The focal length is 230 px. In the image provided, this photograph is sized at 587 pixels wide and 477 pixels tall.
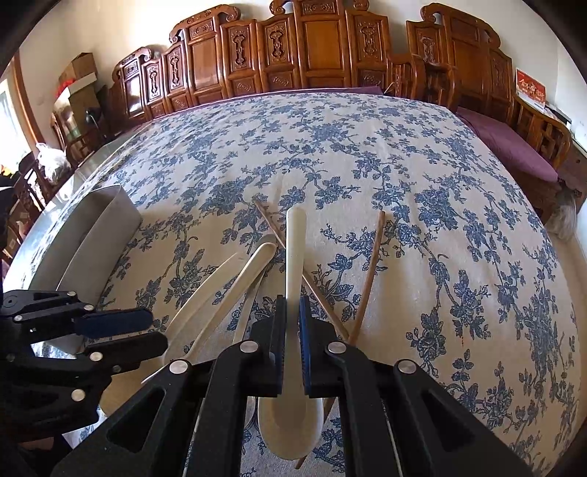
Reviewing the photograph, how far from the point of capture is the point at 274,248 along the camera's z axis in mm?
179

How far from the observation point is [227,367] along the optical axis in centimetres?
6.7

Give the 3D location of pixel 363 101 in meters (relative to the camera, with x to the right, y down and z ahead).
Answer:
(0.168, -0.343, 0.433)

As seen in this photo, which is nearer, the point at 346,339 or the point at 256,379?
the point at 256,379

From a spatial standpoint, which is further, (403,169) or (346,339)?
(403,169)

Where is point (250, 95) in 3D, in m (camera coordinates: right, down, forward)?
(-0.240, -0.868, 1.061)

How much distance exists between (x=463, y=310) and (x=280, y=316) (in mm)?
140

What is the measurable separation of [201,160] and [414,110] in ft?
1.512

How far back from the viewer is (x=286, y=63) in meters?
0.913

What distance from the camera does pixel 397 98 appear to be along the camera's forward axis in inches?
18.03

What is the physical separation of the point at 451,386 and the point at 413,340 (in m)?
0.046

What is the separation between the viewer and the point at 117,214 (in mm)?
201

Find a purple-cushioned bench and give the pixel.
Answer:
(510, 147)

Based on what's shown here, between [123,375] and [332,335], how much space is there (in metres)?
0.176

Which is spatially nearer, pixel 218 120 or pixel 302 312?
pixel 302 312

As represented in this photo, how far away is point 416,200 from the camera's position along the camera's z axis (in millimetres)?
207

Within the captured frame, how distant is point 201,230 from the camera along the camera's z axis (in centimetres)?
21.5

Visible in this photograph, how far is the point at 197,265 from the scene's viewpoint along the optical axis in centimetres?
18.7
